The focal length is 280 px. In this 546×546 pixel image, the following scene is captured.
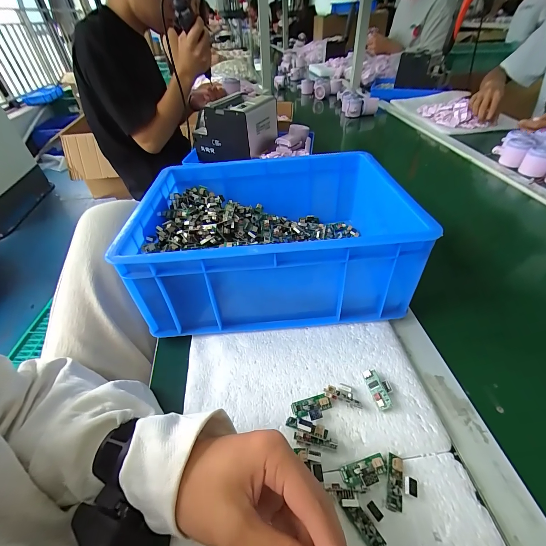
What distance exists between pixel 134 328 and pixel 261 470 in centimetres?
27.1

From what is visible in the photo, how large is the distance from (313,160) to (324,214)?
0.098 metres

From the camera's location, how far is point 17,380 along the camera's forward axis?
10.44 inches

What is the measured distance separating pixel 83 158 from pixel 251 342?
132.4cm

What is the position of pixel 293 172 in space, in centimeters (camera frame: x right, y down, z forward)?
(3.4, -16.6, 46.5)

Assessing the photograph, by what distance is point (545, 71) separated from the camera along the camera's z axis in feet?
2.888

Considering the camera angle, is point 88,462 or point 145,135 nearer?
point 88,462

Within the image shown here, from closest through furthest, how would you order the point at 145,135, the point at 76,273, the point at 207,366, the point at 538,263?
1. the point at 207,366
2. the point at 76,273
3. the point at 538,263
4. the point at 145,135

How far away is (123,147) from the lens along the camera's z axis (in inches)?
32.55

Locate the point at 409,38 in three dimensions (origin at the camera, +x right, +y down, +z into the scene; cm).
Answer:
(76.1, -130.7, 156.4)

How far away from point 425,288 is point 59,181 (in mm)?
2723

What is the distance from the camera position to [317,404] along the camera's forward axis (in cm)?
28.1

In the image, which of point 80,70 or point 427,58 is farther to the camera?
point 427,58

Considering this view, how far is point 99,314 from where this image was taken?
347mm

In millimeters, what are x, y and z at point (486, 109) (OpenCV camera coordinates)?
(621, -478, 818)

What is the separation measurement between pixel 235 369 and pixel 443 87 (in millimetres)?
1367

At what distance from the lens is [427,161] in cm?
128.6

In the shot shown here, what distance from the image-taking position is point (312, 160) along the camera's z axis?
0.459m

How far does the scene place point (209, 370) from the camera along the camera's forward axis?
322 mm

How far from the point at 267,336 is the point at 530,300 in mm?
723

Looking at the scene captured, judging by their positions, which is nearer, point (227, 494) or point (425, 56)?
point (227, 494)

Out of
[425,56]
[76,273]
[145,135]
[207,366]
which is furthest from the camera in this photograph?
[425,56]

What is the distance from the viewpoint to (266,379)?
0.309 metres
